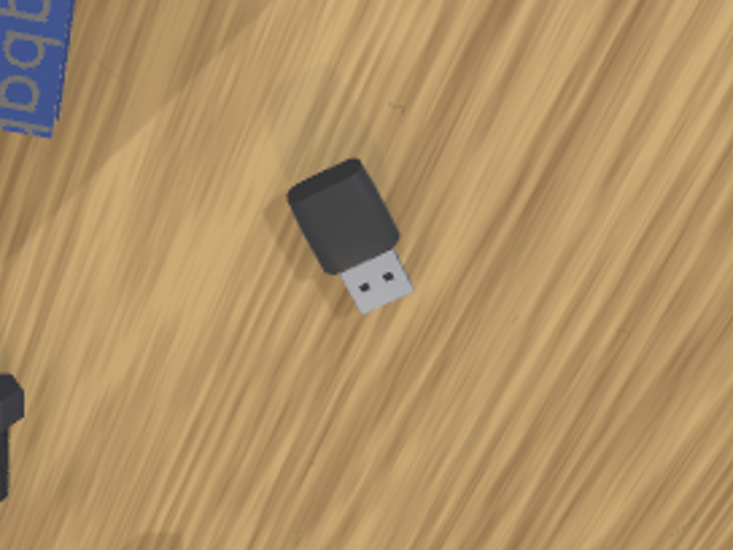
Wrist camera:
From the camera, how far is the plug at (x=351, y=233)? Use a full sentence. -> The photo places the plug at (x=351, y=233) at a depth of 234 millimetres.
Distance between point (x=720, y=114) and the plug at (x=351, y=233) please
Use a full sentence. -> The 3D distance between point (x=720, y=114) and the plug at (x=351, y=233) comes to 78 millimetres.
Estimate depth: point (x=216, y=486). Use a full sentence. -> Point (x=216, y=486) sits 270 millimetres from the camera.
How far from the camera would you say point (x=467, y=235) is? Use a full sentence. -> The depth at point (x=467, y=235) is 247 millimetres.
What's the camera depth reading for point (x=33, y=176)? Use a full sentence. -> The camera is separated from point (x=33, y=176) by 232 millimetres.
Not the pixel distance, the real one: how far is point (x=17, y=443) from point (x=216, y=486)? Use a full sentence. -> The distance from point (x=17, y=443) to point (x=216, y=486) is 46 millimetres.
